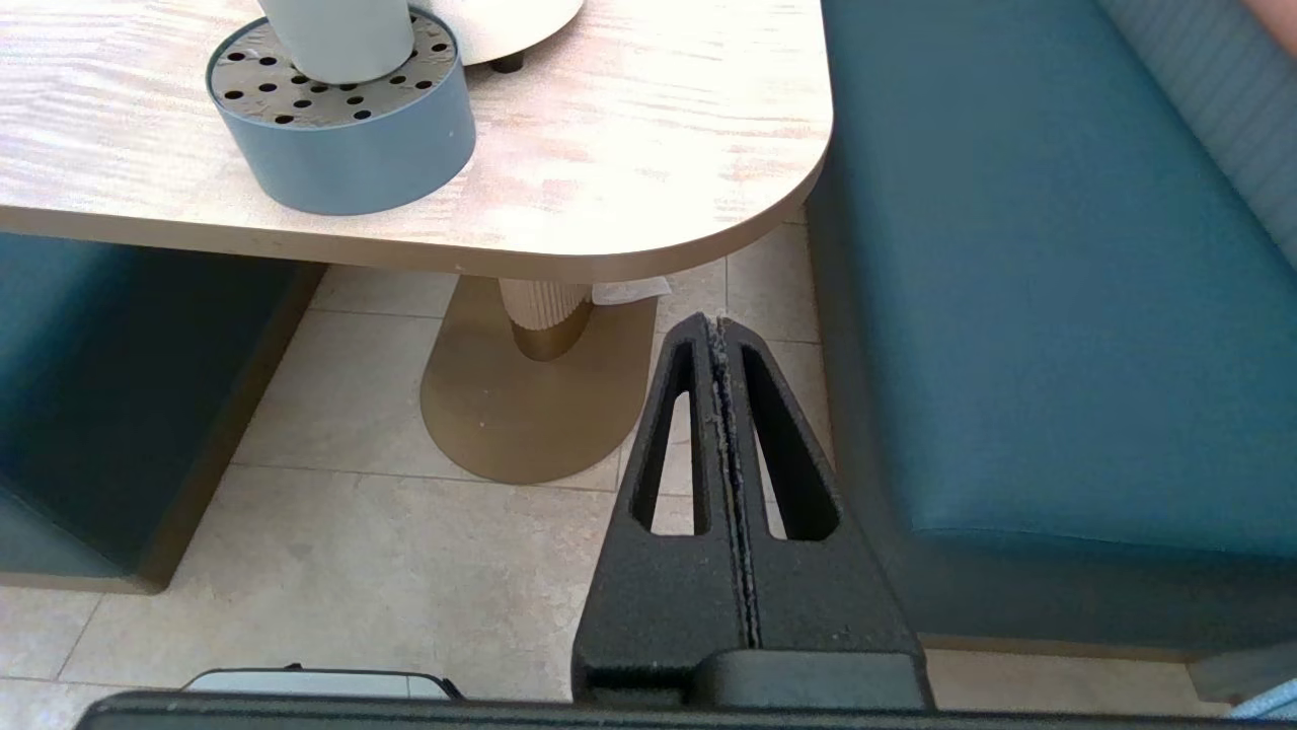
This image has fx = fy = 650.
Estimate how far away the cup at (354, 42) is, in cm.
29.1
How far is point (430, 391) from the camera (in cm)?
110.8
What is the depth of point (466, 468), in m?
1.03
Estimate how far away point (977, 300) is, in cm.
70.1
